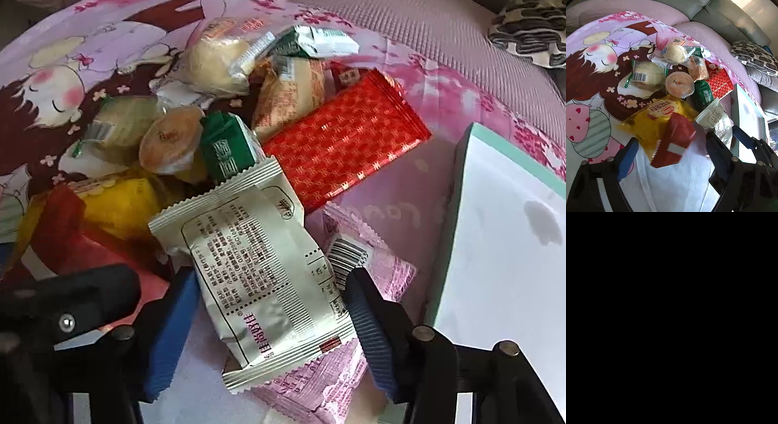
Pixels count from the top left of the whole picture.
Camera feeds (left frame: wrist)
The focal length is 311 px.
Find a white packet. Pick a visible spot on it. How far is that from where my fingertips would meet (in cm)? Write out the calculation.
Where the fingertips would meet: at (272, 276), depth ≈ 12.9 cm
White packet: at (264, 274), depth ≈ 11.3 cm
Forward = object depth - fingertip depth = 11.3 - 12.9 = -1.6 cm
Right of the fingertips ≈ -0.3 cm
Down from the fingertips ≈ -0.5 cm
Straight-line distance = √(forward² + right² + down²) = √((-1.6)² + (-0.3)² + (-0.5)²) = 1.7 cm
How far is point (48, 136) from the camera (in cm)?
20.6
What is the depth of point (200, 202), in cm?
12.8
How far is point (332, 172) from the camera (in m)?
0.180
